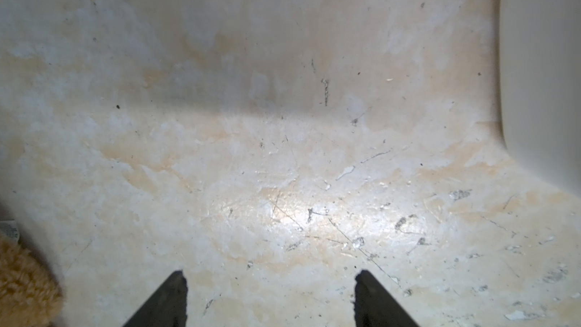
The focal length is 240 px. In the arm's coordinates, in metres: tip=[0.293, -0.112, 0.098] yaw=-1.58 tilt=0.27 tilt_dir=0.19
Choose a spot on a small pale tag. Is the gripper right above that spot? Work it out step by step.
Small pale tag: at (8, 227)
Spot straight below the gripper: (286, 191)
Offset right in the image ≈ -0.229 m
Offset up in the image ≈ -0.034 m
Image right, in the arm's axes = (cos(yaw), sin(yaw)) = (cos(-1.58), sin(-1.58)) = (-0.009, -1.000)
Image up, in the arm's axes = (-sin(yaw), cos(yaw)) = (1.000, -0.009)
Move = offset right × image right + offset up × image up = -0.229 × (-0.009, -1.000) + (-0.034) × (1.000, -0.009) = (-0.032, 0.229) m
Goal = tip + move = (0.293, -0.112) + (-0.032, 0.229) = (0.261, 0.117) m
Length of the move = √((-0.032)² + 0.229²) = 0.231 m
Lined up (within 0.02 m)? 0.231 ≥ 0.02, so no
